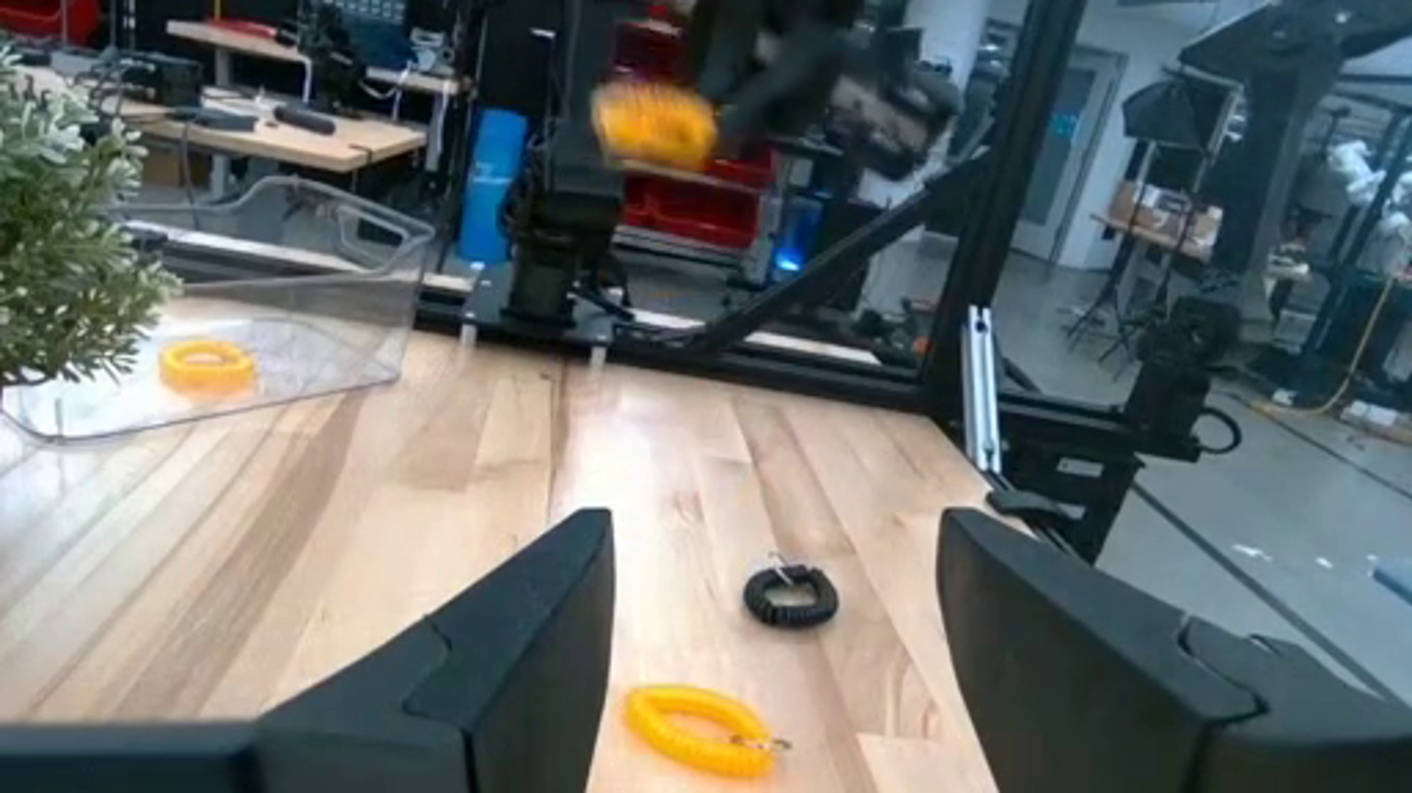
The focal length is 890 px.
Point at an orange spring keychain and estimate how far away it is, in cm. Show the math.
Pixel: (733, 758)
Edges: (626, 705), (773, 751)
Size in pixels = √((773 - 626)² + (751 - 705)²) = 154 px
Real size ≈ 6.2 cm
Depth = focal length × real size / size in pixels = 890 × 6.2 / 154 = 35.8 cm
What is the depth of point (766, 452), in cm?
65.6
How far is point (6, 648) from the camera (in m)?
0.321
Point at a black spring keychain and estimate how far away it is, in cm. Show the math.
Pixel: (788, 574)
Edges: (747, 581), (835, 612)
Size in pixels = √((835 - 747)² + (612 - 581)²) = 93 px
Real size ≈ 4.8 cm
Depth = focal length × real size / size in pixels = 890 × 4.8 / 93 = 45.9 cm
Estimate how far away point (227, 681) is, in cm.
33.0
